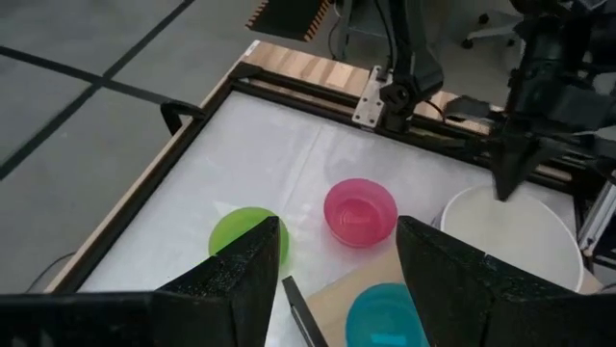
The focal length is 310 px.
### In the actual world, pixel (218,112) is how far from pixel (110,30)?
Roughly 2.12 m

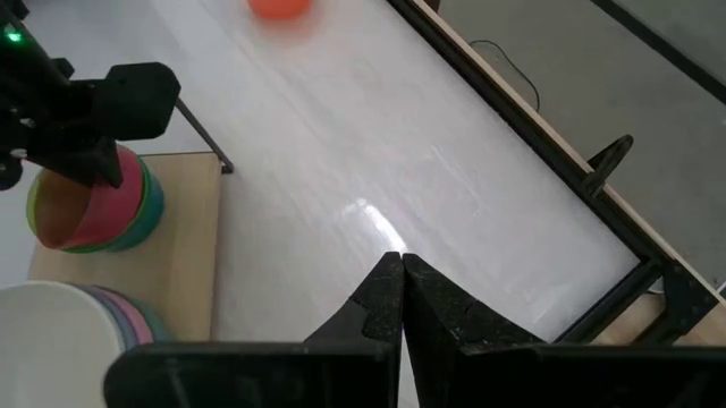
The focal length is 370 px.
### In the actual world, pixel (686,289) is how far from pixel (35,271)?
Roughly 0.73 m

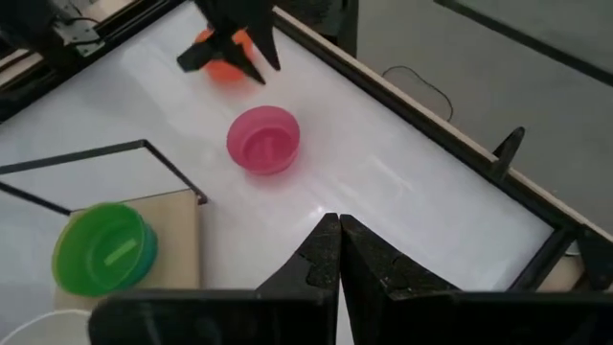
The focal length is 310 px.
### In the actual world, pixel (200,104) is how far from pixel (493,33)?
Roughly 1.74 m

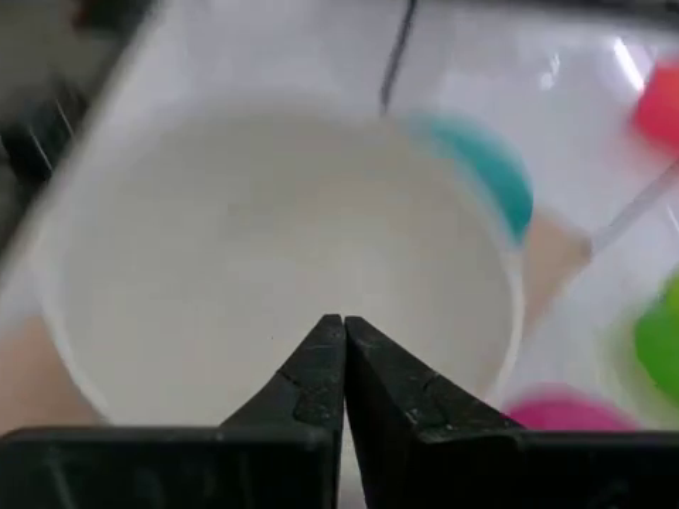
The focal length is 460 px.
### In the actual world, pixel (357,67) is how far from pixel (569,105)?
Roughly 0.25 m

